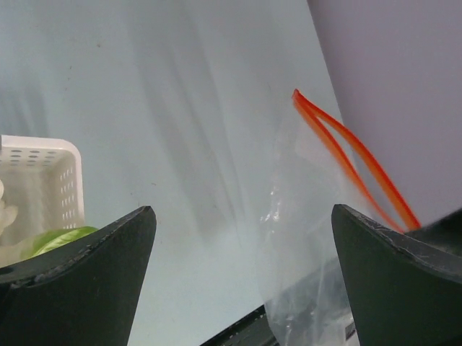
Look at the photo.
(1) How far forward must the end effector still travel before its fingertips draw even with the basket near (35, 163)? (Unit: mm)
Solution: About 145 millimeters.
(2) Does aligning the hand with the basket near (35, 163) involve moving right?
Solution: No.
